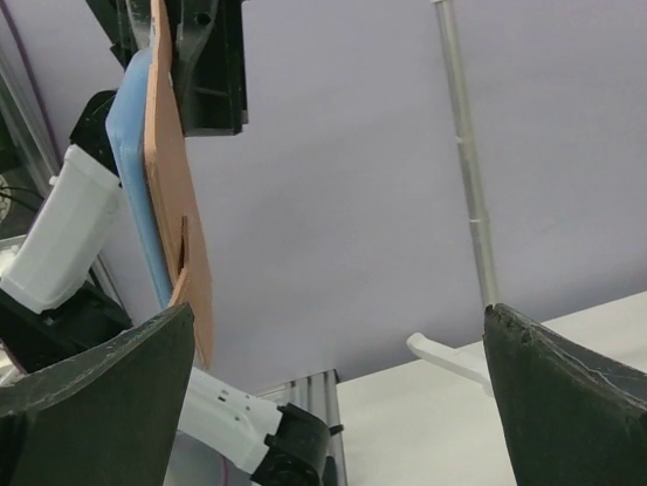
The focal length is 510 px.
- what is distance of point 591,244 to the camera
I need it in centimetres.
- Approx. 81.7 centimetres
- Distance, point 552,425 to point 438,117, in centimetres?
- Approx. 69.2 centimetres
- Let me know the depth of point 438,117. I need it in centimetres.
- Approx. 74.3 centimetres
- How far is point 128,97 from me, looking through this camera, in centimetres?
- Approx. 16.6 centimetres
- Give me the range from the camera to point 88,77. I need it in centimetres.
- Approx. 71.6 centimetres
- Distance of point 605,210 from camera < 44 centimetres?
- No
